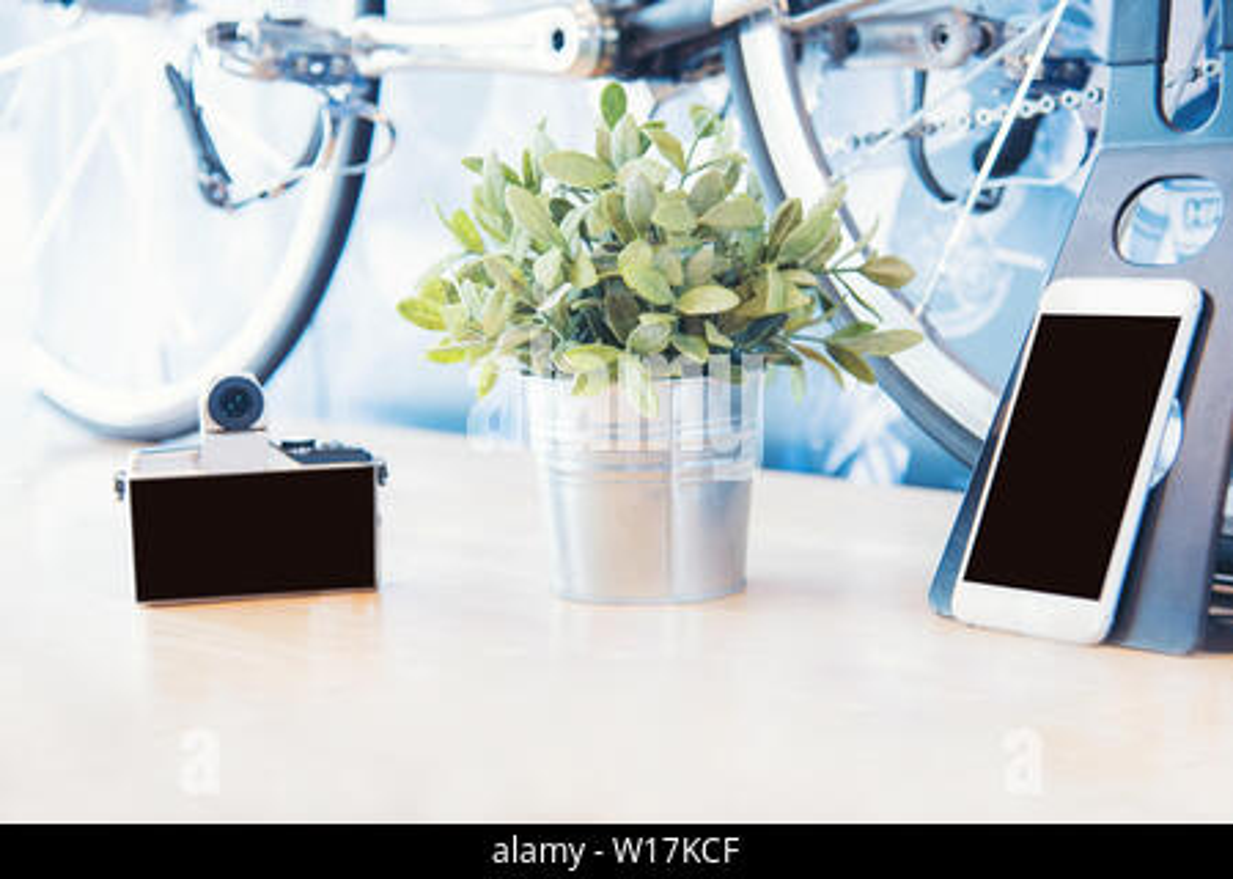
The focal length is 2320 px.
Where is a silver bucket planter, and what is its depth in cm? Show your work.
Pixel: (646, 487)
Endpoints: (553, 567), (762, 391)
Apparent span = sqrt((762 - 553)^2 + (567 - 391)^2) = 273 px
Actual span: about 11.3 cm
Distance from the camera = focal length * actual span / apparent span = 2320 * 11.3 / 273 = 96.0 cm
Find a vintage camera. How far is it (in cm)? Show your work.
Pixel: (251, 509)
Endpoints: (119, 495), (377, 512)
Apparent span = sqrt((377 - 119)^2 + (512 - 495)^2) = 259 px
Actual span: about 10.9 cm
Distance from the camera = focal length * actual span / apparent span = 2320 * 10.9 / 259 = 97.6 cm
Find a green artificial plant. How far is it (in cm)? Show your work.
Pixel: (646, 265)
Endpoints: (438, 265), (910, 276)
Apparent span = sqrt((910 - 438)^2 + (276 - 265)^2) = 472 px
Actual span: about 19.3 cm
Distance from the camera = focal length * actual span / apparent span = 2320 * 19.3 / 472 = 94.9 cm
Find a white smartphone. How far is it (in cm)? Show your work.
Pixel: (1077, 457)
Endpoints: (1017, 630), (1138, 278)
Apparent span = sqrt((1138 - 1017)^2 + (630 - 278)^2) = 372 px
Actual span: about 14.8 cm
Distance from the camera = focal length * actual span / apparent span = 2320 * 14.8 / 372 = 92.3 cm
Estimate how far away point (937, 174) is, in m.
1.266
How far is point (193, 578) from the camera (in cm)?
98.6
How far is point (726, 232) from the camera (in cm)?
95.4
